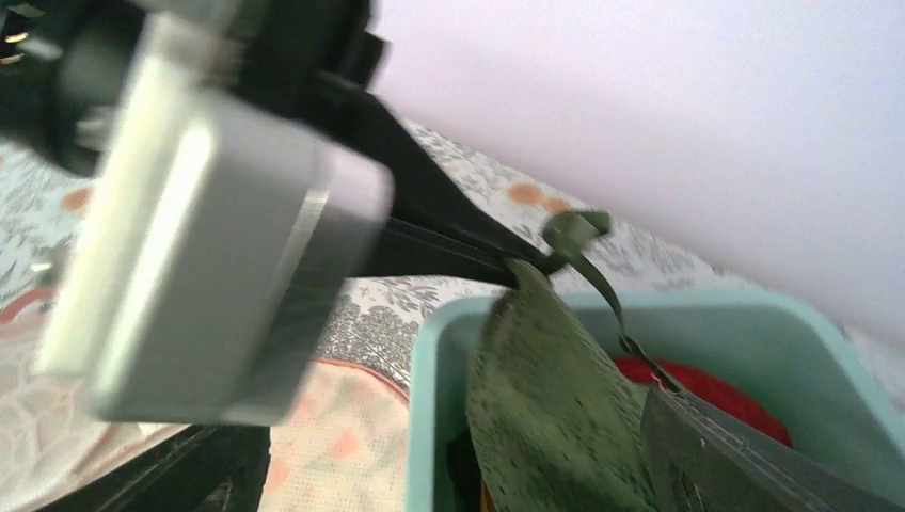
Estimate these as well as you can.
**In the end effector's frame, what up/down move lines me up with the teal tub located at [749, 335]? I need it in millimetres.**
72 mm down

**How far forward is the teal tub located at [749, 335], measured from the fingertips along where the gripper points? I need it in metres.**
0.140 m

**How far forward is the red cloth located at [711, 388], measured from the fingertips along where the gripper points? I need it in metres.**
0.100 m

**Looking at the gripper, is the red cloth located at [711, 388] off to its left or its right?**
Right

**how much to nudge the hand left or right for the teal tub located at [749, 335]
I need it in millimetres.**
156 mm to the right

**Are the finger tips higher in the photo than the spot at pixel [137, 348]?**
No

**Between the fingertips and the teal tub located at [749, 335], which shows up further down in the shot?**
The fingertips

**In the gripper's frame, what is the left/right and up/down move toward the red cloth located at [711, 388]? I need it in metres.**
0.117 m to the right, 0.075 m down

